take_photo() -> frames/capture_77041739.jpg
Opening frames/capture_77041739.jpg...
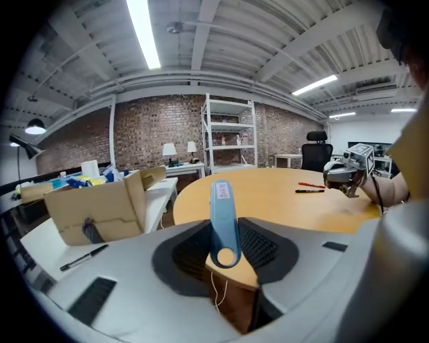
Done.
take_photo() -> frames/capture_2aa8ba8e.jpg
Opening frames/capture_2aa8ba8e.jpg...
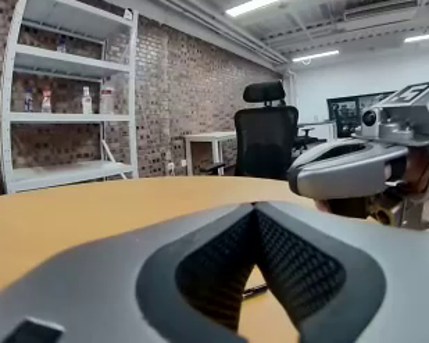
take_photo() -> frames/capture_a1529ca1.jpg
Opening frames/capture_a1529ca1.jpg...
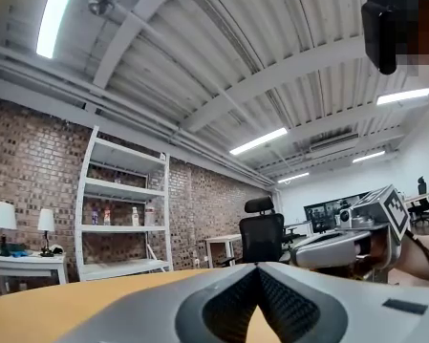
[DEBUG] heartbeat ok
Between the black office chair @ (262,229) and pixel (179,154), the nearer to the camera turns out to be the black office chair @ (262,229).
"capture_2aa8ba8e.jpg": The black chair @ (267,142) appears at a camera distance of 150 cm.
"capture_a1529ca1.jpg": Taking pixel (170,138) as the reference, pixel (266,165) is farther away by 219 cm.
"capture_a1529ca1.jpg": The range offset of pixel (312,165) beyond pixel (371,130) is 182 cm.
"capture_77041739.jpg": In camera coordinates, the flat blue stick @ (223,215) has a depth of 10 cm.
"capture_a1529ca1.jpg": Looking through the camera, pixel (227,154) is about 365 cm away.
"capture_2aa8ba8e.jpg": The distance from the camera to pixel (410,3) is 184 cm.
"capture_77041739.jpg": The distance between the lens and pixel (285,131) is 309 cm.
